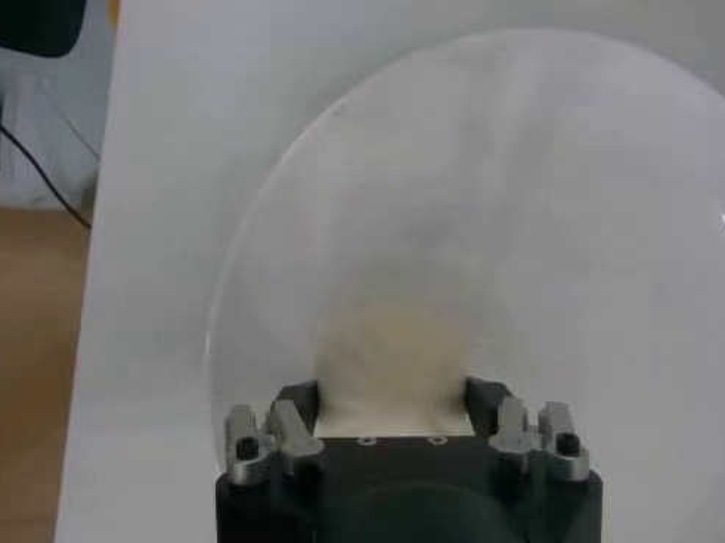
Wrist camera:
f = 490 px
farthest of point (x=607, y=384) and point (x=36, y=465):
Point (x=36, y=465)
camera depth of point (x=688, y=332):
25.1 cm
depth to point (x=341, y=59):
23.0 cm
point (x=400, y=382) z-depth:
22.3 cm
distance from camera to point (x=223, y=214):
22.6 cm
